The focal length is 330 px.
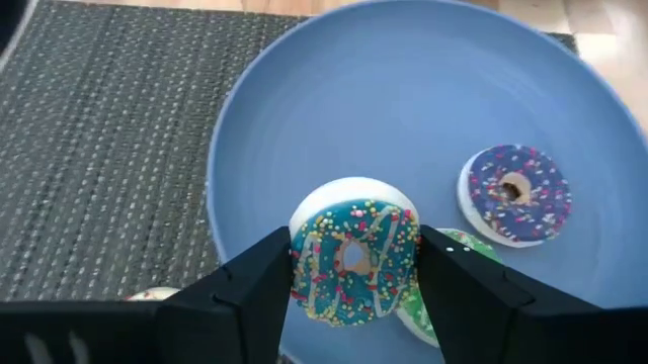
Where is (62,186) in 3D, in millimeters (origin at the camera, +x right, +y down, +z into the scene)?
(-129, 0, 159)

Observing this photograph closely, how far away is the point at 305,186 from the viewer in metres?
0.157

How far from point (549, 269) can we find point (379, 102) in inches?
4.39

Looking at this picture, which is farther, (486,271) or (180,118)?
(180,118)

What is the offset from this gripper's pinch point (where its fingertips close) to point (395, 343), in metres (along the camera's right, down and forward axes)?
(0.018, 0.046, 0.024)

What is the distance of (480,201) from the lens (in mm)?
138

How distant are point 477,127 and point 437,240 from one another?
0.102m

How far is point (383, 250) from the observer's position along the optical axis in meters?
0.095

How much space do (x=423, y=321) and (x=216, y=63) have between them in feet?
0.550

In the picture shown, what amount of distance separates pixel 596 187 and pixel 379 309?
0.124 m

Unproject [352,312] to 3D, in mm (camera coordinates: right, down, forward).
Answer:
(8, 39, 100)

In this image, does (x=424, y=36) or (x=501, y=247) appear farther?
(x=424, y=36)

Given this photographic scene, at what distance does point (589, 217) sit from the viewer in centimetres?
14.8

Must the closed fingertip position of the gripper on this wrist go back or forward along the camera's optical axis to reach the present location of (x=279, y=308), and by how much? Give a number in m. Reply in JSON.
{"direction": "back", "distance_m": 0.023}

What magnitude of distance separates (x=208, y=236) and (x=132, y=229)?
0.119 ft

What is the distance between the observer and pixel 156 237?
0.495 ft

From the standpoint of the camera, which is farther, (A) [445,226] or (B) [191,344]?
(A) [445,226]

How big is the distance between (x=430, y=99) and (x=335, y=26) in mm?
65

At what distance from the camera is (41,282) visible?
143 millimetres

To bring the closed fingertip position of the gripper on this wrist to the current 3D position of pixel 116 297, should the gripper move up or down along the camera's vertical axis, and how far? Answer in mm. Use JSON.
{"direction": "down", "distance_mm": 30}

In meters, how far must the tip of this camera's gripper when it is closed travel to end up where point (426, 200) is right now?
0.062

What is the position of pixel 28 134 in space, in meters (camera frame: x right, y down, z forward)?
(-0.155, -0.026, 0.169)

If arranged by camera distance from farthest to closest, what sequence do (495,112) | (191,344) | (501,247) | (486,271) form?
(495,112) → (501,247) → (486,271) → (191,344)

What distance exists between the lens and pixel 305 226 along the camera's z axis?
9.2 cm

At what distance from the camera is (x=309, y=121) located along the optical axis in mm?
168

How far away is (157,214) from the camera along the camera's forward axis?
6.09 inches

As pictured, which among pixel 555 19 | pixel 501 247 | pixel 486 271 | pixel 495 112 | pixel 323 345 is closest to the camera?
pixel 486 271
